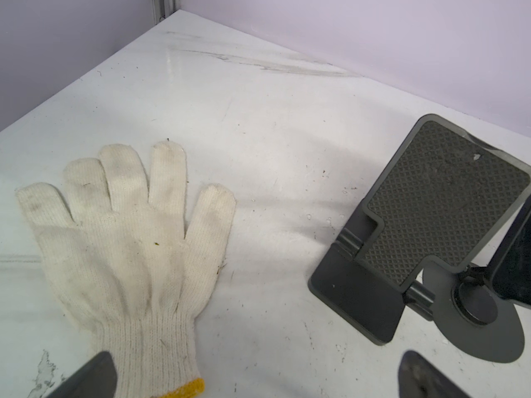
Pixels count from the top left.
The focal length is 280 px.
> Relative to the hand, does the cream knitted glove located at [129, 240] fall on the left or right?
Left
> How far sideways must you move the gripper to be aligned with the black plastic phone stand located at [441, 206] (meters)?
Right 0.107 meters
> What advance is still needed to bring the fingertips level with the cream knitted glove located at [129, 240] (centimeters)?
Approx. 11.7 centimeters
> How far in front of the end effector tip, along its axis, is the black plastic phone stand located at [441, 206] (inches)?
Approx. 3.4 inches
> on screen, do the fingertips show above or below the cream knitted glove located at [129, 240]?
Below
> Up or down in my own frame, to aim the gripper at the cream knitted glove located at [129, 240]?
Down
